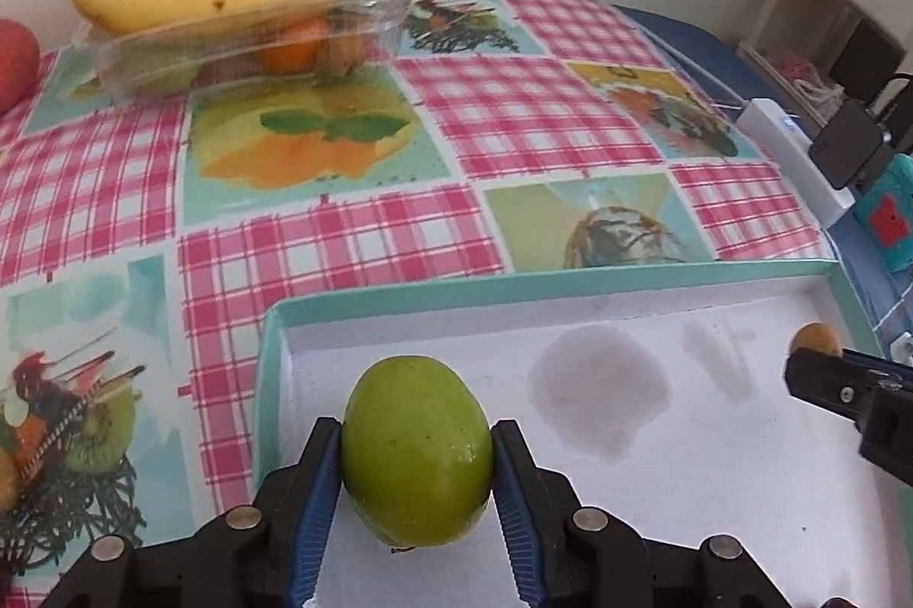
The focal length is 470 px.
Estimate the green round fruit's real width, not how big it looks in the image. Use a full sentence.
Measured across, the green round fruit comes to 3.5 cm.
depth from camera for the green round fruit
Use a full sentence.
Looking through the camera, the green round fruit is about 9.7 cm away.
